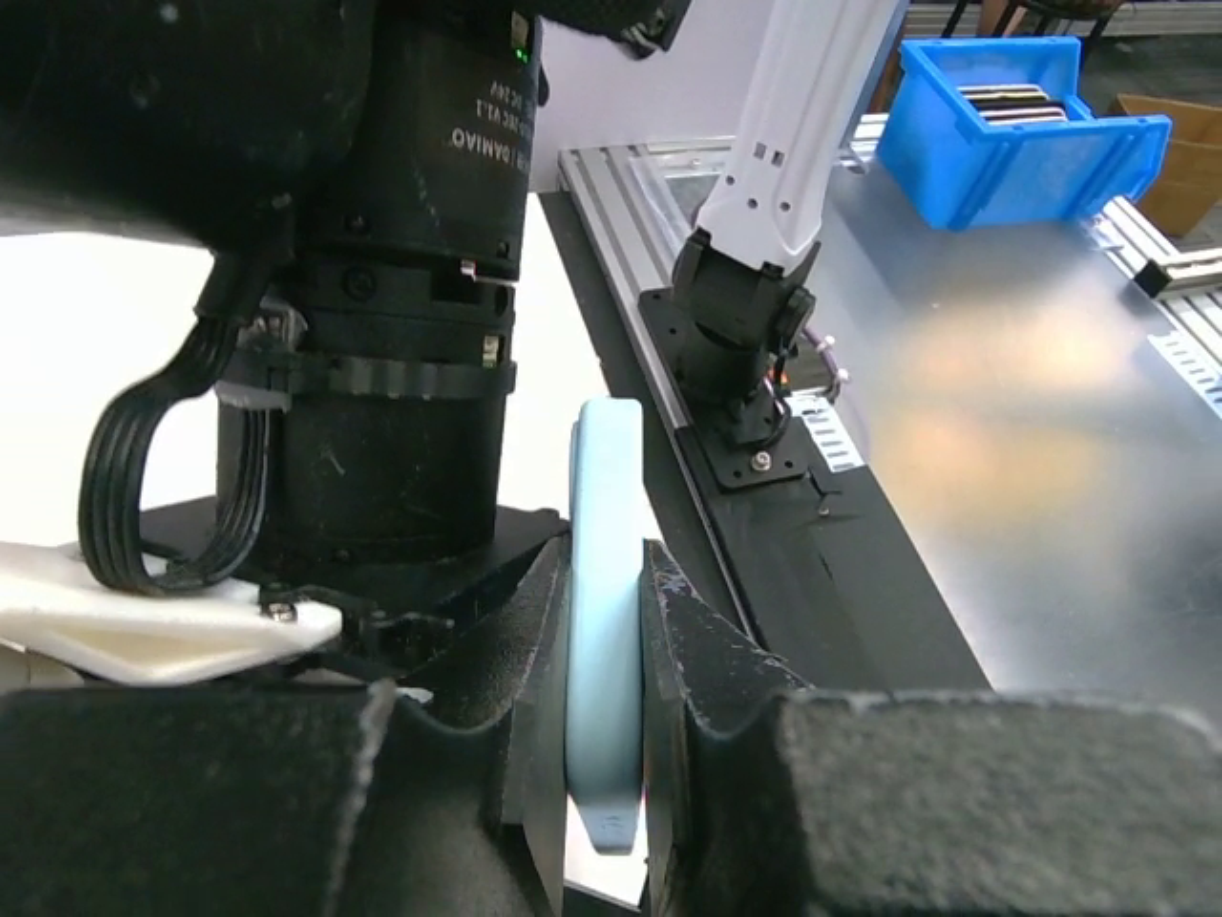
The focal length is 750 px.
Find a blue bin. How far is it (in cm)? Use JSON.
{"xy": [1032, 125], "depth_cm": 64.3}
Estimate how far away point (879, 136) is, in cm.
79.9
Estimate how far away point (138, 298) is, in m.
0.56
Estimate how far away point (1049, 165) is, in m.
0.69
